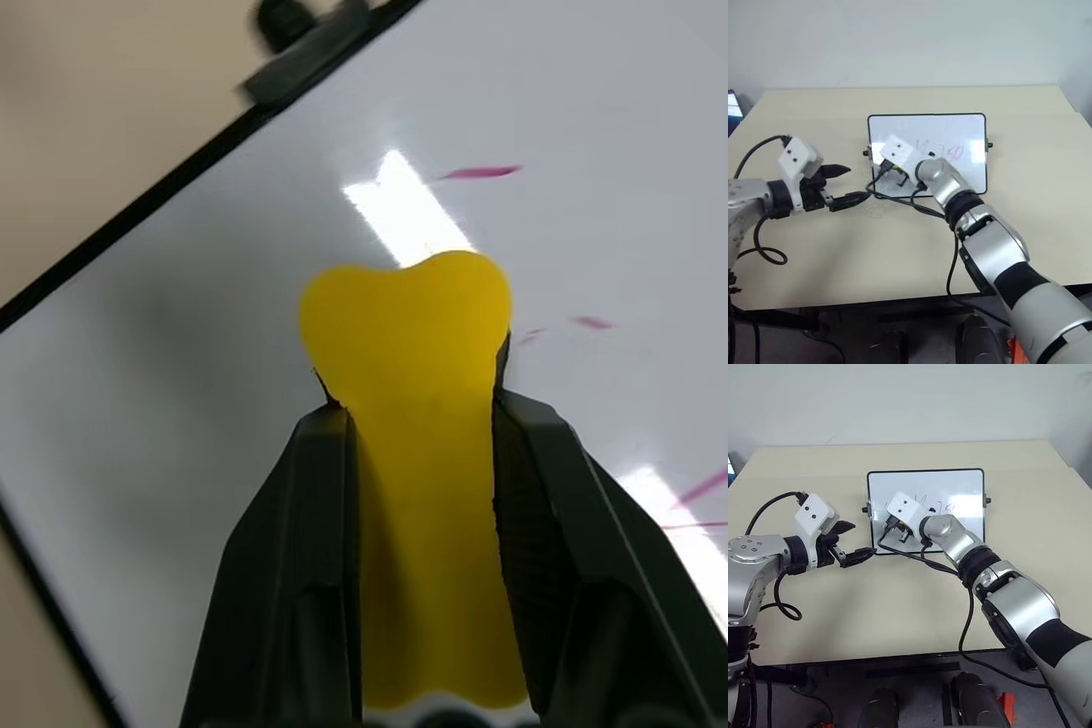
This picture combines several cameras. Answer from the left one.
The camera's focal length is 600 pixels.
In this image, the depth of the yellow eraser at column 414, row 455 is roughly 4 inches.
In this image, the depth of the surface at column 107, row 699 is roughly 4 inches.
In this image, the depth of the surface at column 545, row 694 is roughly 3 inches.
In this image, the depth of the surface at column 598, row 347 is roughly 4 inches.
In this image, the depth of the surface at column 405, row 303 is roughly 4 inches.
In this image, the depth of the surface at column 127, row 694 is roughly 4 inches.
